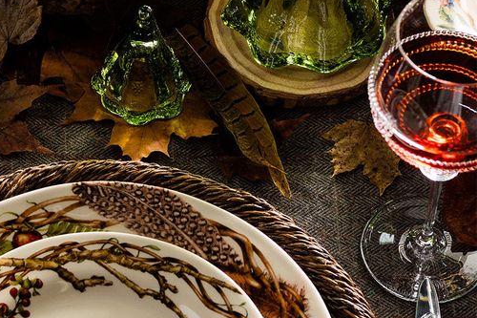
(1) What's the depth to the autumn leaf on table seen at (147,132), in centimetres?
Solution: approx. 109.2 centimetres
